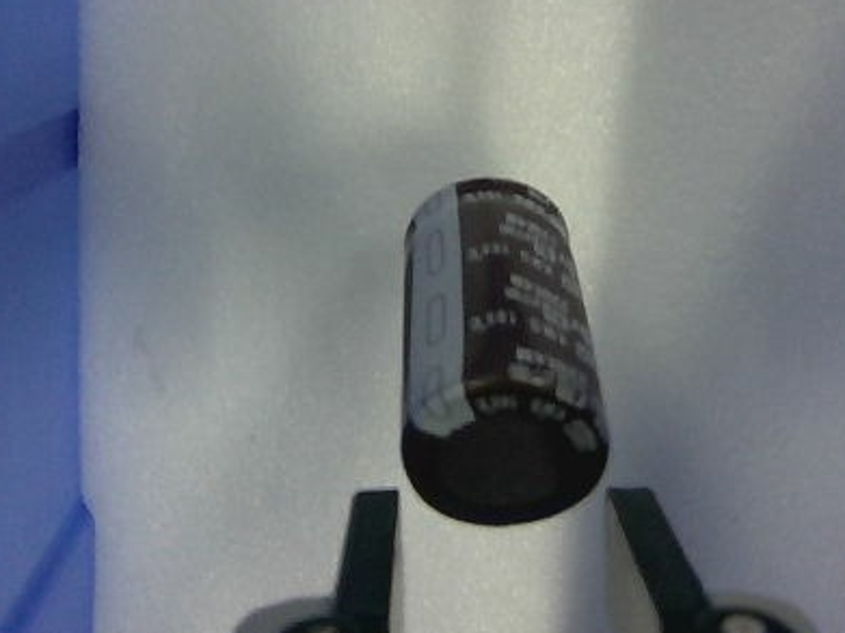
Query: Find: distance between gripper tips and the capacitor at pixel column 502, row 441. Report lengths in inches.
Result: The gap is 1.3 in.
